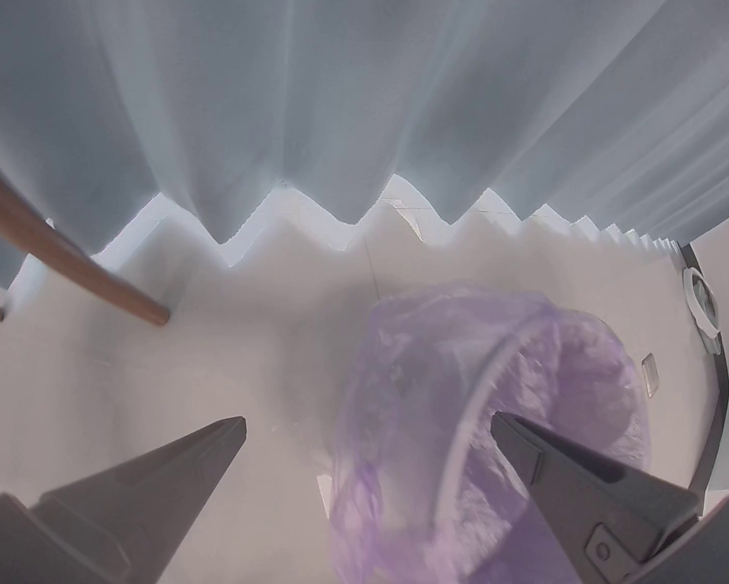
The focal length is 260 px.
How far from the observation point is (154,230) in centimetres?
33.6

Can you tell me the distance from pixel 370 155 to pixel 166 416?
399 millimetres

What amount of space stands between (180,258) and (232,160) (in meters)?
0.18

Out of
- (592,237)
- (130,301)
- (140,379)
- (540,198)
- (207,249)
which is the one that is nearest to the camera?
(130,301)

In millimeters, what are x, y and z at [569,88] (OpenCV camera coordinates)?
(250, -248, 219)

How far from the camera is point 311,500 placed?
27.5cm

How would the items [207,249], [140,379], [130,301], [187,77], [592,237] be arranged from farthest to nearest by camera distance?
[592,237] → [207,249] → [140,379] → [130,301] → [187,77]

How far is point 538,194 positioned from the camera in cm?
45.7

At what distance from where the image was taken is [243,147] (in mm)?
250

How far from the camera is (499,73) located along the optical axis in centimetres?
24.2

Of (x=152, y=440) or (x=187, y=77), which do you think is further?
(x=152, y=440)

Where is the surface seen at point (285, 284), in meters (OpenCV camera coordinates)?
(-0.112, -0.011, 0.367)

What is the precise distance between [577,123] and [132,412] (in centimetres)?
78.9

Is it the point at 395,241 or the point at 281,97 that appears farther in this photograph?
the point at 395,241

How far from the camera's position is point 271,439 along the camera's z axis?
0.29m

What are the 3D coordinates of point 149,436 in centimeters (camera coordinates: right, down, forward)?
(-26.6, 17.9, 24.4)

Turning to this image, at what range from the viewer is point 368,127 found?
0.24m

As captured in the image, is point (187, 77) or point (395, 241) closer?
point (187, 77)

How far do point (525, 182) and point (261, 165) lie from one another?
490 mm

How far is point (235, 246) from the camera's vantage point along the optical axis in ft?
1.19

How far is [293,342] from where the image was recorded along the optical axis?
342 millimetres

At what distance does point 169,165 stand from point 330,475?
1.360 feet

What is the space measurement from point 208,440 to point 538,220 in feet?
2.56
